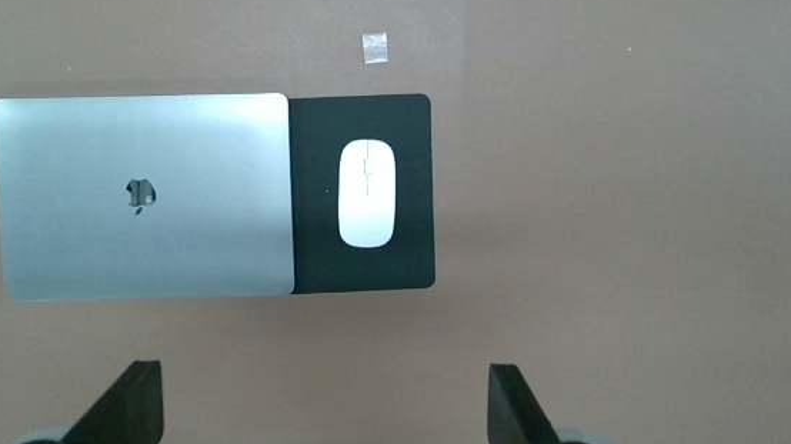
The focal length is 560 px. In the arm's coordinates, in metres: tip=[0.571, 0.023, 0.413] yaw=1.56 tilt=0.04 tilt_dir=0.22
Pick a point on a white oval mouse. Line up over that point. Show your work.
White oval mouse: pixel (367, 193)
Spot straight below the gripper: (348, 177)
Error right in the image ≈ 0.019 m
Error up in the image ≈ -0.018 m
Image right, in the arm's axes = (cos(yaw), sin(yaw)) = (cos(1.56), sin(1.56)) = (0.011, 1.000)
Image up, in the arm's axes = (-sin(yaw), cos(yaw)) = (-1.000, 0.011)
Move = error right * image right + error up * image up = 0.019 * (0.011, 1.000) + (-0.018) * (-1.000, 0.011) = (0.018, 0.019) m
Goal = tip + move = (0.571, 0.023) + (0.018, 0.019) = (0.589, 0.042) m
Distance to move = sqrt(0.018^2 + 0.019^2) = 0.026 m
Lined up before the move (within 0.02 m)? 0.026 >= 0.02, so no
